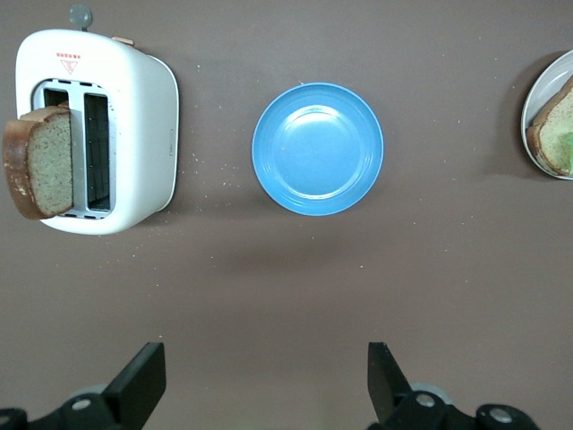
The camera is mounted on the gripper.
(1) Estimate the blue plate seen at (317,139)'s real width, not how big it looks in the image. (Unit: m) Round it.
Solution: 0.20 m.
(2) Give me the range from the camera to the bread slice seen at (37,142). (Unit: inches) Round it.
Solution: 13 in.
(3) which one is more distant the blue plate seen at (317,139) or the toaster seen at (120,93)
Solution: The blue plate.
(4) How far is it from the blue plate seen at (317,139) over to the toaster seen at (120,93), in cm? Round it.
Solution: 28 cm.
